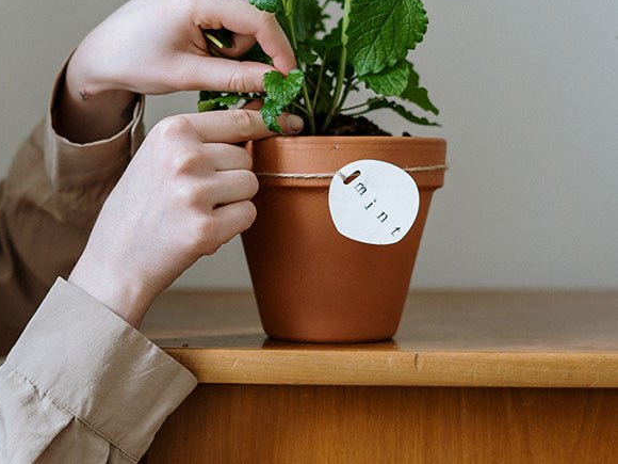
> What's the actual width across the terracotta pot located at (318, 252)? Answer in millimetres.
About 123 millimetres.
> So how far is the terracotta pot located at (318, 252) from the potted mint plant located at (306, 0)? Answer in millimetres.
About 192 millimetres.
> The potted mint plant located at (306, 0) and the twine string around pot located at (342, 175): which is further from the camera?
The potted mint plant.
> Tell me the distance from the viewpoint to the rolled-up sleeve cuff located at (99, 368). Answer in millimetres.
About 785 millimetres.
